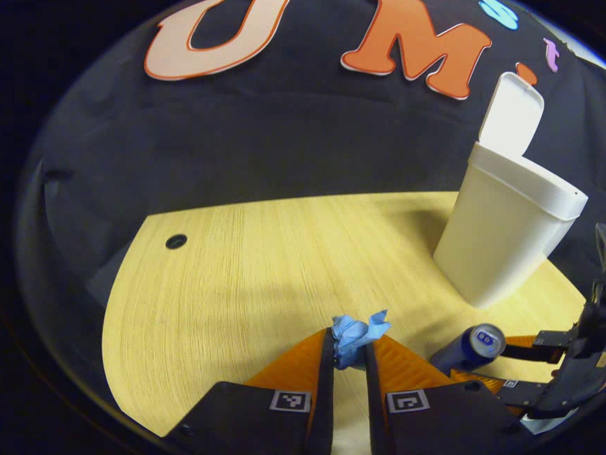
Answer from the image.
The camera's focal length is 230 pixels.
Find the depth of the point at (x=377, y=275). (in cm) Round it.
38 centimeters
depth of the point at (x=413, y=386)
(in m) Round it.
0.06 meters
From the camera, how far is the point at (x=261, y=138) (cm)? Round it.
37 centimeters
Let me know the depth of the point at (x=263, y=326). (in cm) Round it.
29 centimeters
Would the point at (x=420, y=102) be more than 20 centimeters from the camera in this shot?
yes
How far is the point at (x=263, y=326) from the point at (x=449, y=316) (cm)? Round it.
31 centimeters
